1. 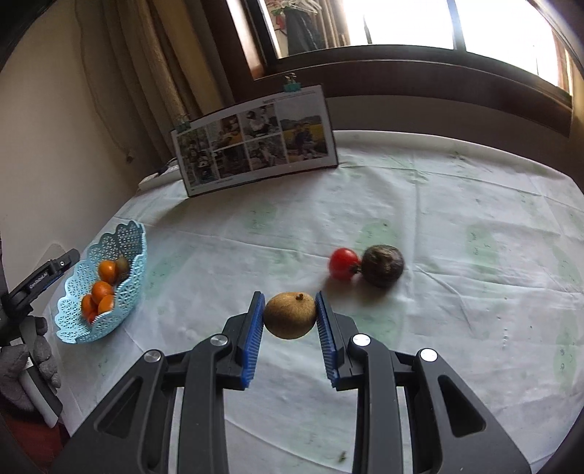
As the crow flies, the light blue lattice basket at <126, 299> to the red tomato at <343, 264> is 0.229 m.
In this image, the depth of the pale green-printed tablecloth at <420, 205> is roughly 0.238 m.
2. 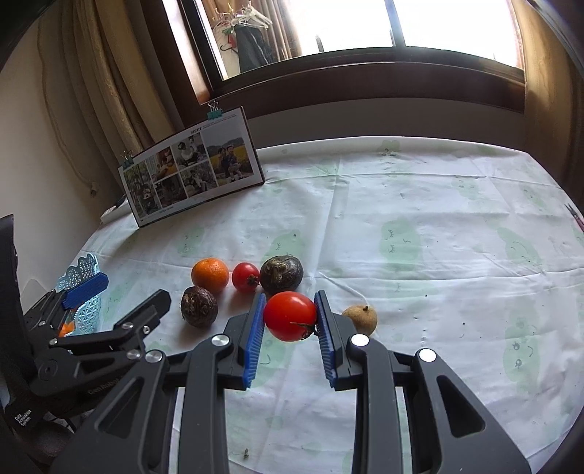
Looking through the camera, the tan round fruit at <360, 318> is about 0.141 m away.
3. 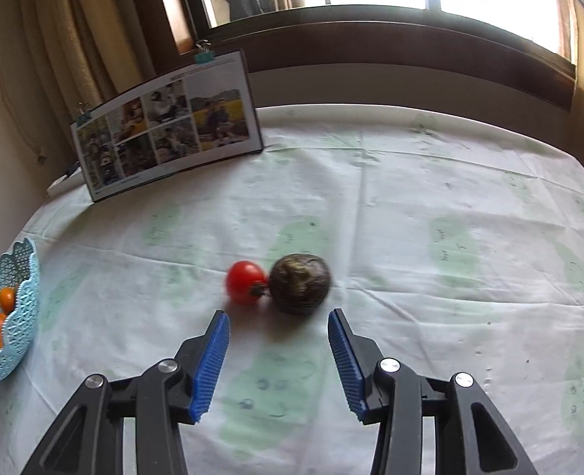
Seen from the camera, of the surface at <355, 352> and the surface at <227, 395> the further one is the surface at <227, 395>.
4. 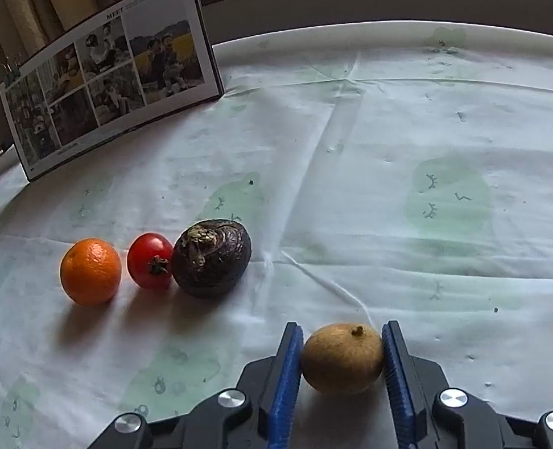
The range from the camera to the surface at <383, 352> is 0.106 m.
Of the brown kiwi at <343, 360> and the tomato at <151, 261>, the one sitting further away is the tomato.
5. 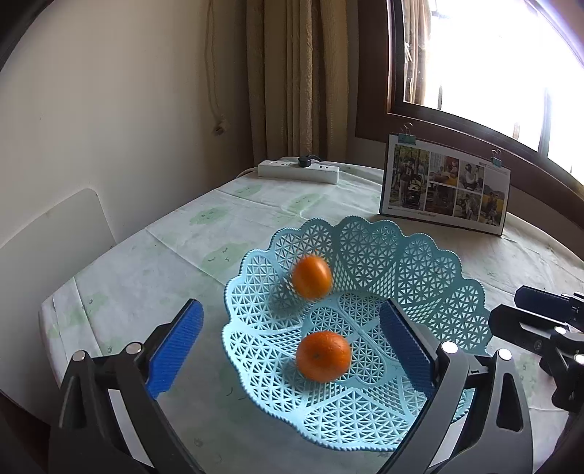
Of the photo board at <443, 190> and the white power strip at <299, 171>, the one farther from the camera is the white power strip.
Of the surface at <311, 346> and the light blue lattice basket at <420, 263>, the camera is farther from the light blue lattice basket at <420, 263>.
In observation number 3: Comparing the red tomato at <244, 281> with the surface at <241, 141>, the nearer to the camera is the red tomato at <244, 281>.
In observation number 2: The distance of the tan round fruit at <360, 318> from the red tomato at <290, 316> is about 0.062 m.
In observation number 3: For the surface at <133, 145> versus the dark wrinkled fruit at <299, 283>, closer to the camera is the dark wrinkled fruit at <299, 283>.
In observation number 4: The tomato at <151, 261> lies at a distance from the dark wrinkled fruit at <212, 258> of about 0.036 m.
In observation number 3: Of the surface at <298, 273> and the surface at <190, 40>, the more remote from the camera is the surface at <190, 40>.
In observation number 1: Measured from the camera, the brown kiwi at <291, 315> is 0.105 m away.
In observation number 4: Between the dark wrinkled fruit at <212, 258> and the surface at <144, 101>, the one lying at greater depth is the surface at <144, 101>.
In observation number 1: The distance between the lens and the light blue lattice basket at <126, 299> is 0.191 m.
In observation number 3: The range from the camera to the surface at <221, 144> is 0.316 m.
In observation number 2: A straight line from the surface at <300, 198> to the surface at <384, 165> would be 0.149 m long.
